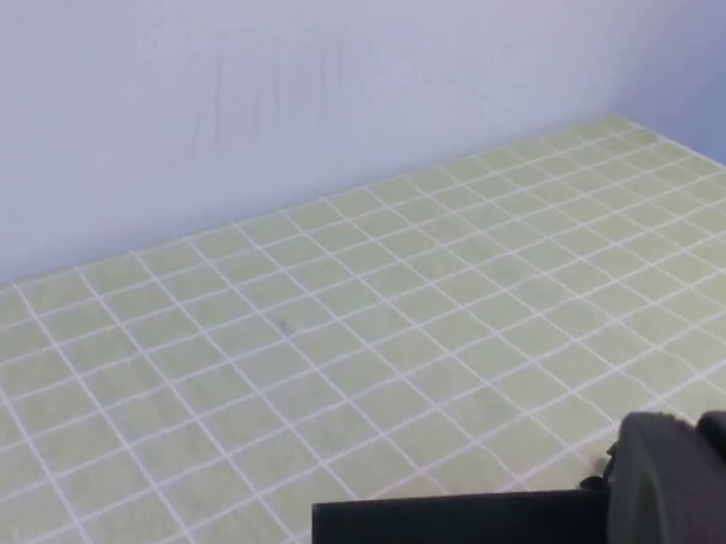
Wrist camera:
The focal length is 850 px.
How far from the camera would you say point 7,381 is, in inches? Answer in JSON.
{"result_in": 24}
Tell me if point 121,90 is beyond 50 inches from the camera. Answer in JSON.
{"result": false}
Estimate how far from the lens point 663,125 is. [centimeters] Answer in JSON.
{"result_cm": 113}
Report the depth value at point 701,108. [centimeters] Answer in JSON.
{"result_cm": 116}
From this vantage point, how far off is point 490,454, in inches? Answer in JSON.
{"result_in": 23}
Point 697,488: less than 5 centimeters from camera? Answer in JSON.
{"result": false}
